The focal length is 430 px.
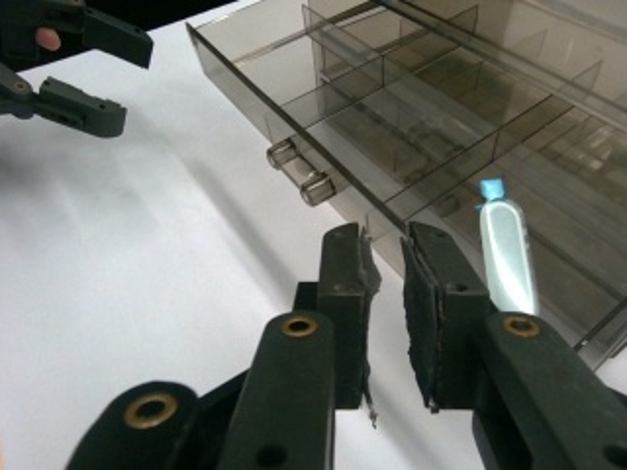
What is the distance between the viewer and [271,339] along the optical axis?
0.07 m

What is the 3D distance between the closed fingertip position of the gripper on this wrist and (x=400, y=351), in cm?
10.3

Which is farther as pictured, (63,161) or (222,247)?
(63,161)

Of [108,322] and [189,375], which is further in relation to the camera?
[108,322]

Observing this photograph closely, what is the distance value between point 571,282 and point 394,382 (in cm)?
9.4

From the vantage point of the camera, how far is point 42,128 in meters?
0.34

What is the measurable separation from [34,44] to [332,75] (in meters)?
0.18

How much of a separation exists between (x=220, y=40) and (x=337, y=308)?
19.4 cm

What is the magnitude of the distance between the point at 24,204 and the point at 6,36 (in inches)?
3.97

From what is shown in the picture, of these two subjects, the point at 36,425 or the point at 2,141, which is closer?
the point at 36,425

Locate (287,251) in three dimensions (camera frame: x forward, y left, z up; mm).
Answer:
(244, 14, -10)

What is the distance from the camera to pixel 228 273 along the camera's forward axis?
240 mm

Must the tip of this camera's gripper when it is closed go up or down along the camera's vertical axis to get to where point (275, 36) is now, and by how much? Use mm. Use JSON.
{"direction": "up", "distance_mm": 120}

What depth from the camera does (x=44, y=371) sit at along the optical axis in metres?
0.22

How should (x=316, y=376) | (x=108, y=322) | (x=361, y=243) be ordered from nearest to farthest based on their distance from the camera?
(x=316, y=376), (x=361, y=243), (x=108, y=322)

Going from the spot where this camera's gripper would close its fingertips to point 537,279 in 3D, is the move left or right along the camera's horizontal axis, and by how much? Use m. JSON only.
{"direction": "right", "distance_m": 0.089}

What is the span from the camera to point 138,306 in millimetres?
234

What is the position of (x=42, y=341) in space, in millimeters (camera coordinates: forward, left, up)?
(227, 138, -55)

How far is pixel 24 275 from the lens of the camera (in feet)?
0.84

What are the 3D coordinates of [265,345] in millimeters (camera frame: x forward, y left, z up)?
(68, 7, -17)

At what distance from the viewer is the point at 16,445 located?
0.20 meters

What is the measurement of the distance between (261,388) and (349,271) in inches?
1.28

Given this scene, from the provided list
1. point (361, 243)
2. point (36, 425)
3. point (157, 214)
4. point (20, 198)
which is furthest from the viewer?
point (20, 198)

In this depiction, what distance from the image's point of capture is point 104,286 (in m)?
0.24

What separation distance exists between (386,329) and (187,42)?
0.34m

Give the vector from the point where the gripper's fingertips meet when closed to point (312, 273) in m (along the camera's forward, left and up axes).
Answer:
(0.122, 0.018, -0.012)

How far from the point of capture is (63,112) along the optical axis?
0.23 metres
